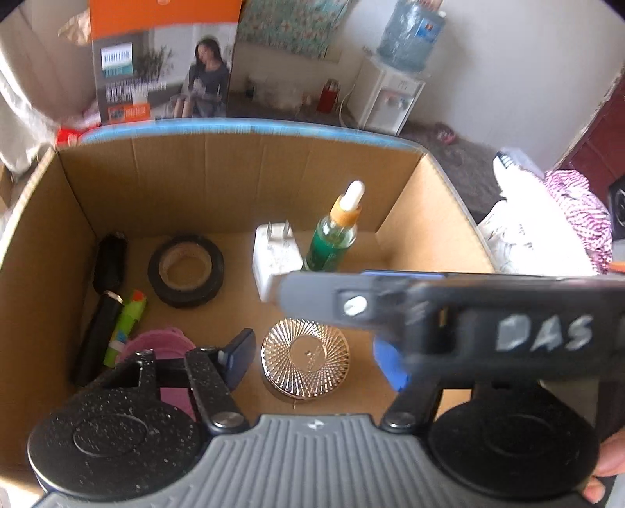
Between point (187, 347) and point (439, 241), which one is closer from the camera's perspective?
point (187, 347)

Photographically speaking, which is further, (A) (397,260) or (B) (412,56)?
(B) (412,56)

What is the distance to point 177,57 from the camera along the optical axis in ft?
2.156

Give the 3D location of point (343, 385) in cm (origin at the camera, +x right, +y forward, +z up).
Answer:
(2.6, 22.0, -10.7)

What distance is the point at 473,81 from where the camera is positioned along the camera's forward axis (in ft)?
4.796

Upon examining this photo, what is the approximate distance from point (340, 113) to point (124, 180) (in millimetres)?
1517

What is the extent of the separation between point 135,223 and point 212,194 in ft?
0.269

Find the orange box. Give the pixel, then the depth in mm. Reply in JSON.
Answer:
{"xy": [164, 66], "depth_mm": 665}

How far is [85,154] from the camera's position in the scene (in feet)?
0.532

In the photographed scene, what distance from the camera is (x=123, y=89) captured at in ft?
2.185

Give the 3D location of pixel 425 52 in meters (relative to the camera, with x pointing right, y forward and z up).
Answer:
(0.557, 1.124, 1.016)

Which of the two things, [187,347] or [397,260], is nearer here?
[187,347]

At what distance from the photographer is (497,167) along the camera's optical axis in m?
0.528

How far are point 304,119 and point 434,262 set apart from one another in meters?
1.335

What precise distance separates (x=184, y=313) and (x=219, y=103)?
0.860m

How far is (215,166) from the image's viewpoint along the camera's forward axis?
213 mm

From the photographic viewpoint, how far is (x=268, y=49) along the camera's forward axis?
123.7 centimetres

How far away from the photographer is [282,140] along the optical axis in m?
0.209
